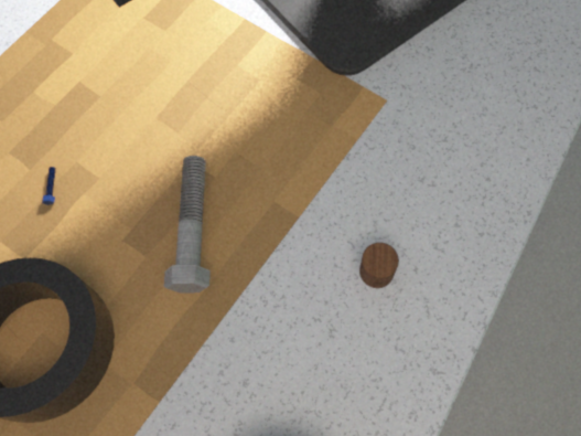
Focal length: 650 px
**Depth-wise, which is further back, the cylinder at pixel (378, 265) or point (474, 19)?**
point (474, 19)

**Which is at less depth: point (54, 403) or the bolt at pixel (50, 188)?**
point (54, 403)

**Quick one: depth of point (303, 2)? (Unit: mm) No need to be exact. Number only.**
629

**How distant is point (505, 255) from the bolt at pixel (50, 188)? (Unit: mm) No need to be exact. Number only.**
391

**What distance separates point (363, 25) from the camera? (Unit: mm) No need to be exact. Number only.**
617

**What's the depth to point (35, 289)? (Unit: mm) No need to be exact. Number only.**
512

**Estimate depth: point (98, 158). (Unit: mm) No need to be exact. Number only.**
583

